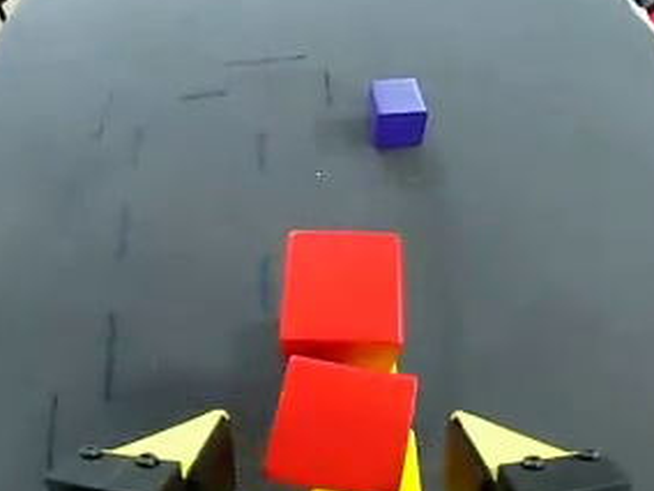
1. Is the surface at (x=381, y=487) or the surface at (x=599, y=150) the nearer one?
The surface at (x=381, y=487).
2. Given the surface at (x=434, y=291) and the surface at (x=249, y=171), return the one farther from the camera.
The surface at (x=249, y=171).
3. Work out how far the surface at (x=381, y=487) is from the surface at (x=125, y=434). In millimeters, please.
166 mm.
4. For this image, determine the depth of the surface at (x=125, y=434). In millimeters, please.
212 mm.
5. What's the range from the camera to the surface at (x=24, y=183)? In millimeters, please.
291 mm.
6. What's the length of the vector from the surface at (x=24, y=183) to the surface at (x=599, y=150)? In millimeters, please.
406 mm.
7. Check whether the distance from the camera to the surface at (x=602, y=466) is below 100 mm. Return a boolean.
True
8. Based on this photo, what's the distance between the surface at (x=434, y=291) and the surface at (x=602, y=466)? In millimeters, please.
179 mm.
